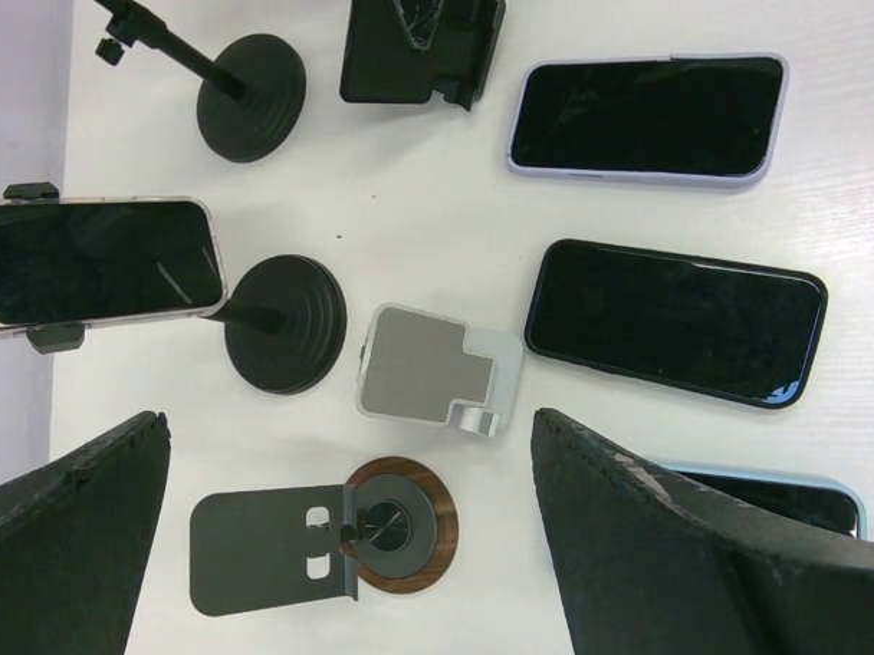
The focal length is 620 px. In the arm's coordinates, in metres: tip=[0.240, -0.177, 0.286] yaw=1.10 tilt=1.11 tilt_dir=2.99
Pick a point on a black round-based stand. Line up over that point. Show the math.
Black round-based stand: pixel (281, 316)
Spot straight below the gripper: (592, 425)
Gap right in the picture ≈ -0.223 m
Gap up in the picture ≈ 0.088 m
Picture right, in the arm's axes = (cos(yaw), sin(yaw)) = (cos(1.10), sin(1.10)) = (0.454, 0.891)
Picture up, in the arm's axes = (-sin(yaw), cos(yaw)) = (-0.891, 0.454)
Move = gap right × picture right + gap up × picture up = -0.223 × (0.454, 0.891) + 0.088 × (-0.891, 0.454) = (-0.180, -0.159) m
Target = tip + move = (0.240, -0.177) + (-0.180, -0.159) = (0.060, -0.336) m
Distance to move = √((-0.180)² + (-0.159)²) = 0.240 m
Lined up before the move (within 0.02 m)? 0.240 ≥ 0.02, so no
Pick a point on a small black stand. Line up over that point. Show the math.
Small black stand: pixel (420, 42)
Spot straight below the gripper: (592, 425)
Gap right in the picture ≈ -0.078 m
Gap up in the picture ≈ 0.246 m
Picture right, in the arm's axes = (cos(yaw), sin(yaw)) = (cos(1.10), sin(1.10)) = (0.454, 0.891)
Picture up, in the arm's axes = (-sin(yaw), cos(yaw)) = (-0.891, 0.454)
Move = gap right × picture right + gap up × picture up = -0.078 × (0.454, 0.891) + 0.246 × (-0.891, 0.454) = (-0.255, 0.042) m
Target = tip + move = (0.240, -0.177) + (-0.255, 0.042) = (-0.015, -0.135) m
Distance to move = √((-0.255)² + 0.042²) = 0.258 m
Lined up before the move (within 0.02 m)? 0.258 ≥ 0.02, so no
